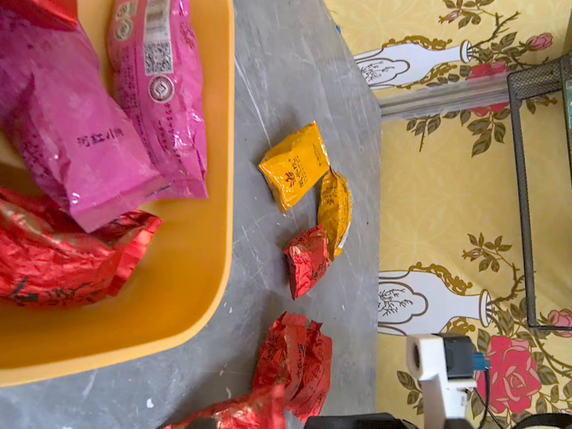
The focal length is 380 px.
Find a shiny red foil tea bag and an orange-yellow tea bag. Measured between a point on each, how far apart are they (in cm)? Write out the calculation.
Shiny red foil tea bag: at (306, 250), depth ≈ 42.1 cm
Orange-yellow tea bag: at (295, 162), depth ≈ 41.0 cm
Gap across the image ≈ 9.0 cm
Depth gap = 42.1 − 41.0 = 1.1 cm
Straight-line distance = √(gap across the image² + depth gap²) = √(9.0² + 1.1²) = 9.1 cm
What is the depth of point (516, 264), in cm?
73.8
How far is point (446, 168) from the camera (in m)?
0.835
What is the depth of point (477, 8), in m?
0.646
